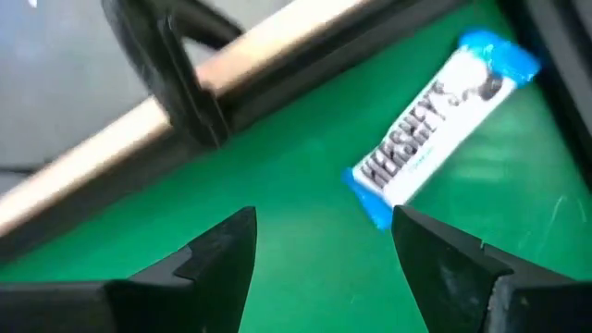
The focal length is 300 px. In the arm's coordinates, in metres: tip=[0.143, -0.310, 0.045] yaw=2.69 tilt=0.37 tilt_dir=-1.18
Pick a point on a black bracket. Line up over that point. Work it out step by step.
Black bracket: at (176, 75)
Going straight down, the gripper lands at: (350, 192)
Error right in the image ~ -0.075 m
Error up in the image ~ 0.057 m
Image right, in the arm's axes = (cos(yaw), sin(yaw)) = (cos(2.69), sin(2.69)) = (-0.900, 0.436)
Image up, in the arm's axes = (-sin(yaw), cos(yaw)) = (-0.436, -0.900)
Move = error right * image right + error up * image up = -0.075 * (-0.900, 0.436) + 0.057 * (-0.436, -0.900) = (0.043, -0.084) m
Target = tip + move = (0.143, -0.310) + (0.043, -0.084) = (0.186, -0.394) m
Distance to move = sqrt(0.043**2 + (-0.084)**2) = 0.094 m
Lined up already (within 0.02 m)? 0.094 >= 0.02, so no
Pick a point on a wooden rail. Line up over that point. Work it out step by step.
Wooden rail: at (110, 158)
Going straight down, the gripper lands at: (350, 192)
Error right in the image ~ -0.143 m
Error up in the image ~ 0.015 m
Image right, in the arm's axes = (cos(yaw), sin(yaw)) = (cos(2.69), sin(2.69)) = (-0.900, 0.436)
Image up, in the arm's axes = (-sin(yaw), cos(yaw)) = (-0.436, -0.900)
Move = error right * image right + error up * image up = -0.143 * (-0.900, 0.436) + 0.015 * (-0.436, -0.900) = (0.122, -0.076) m
Target = tip + move = (0.143, -0.310) + (0.122, -0.076) = (0.265, -0.386) m
Distance to move = sqrt(0.122**2 + (-0.076)**2) = 0.144 m
Lined up already (within 0.02 m)? 0.144 >= 0.02, so no
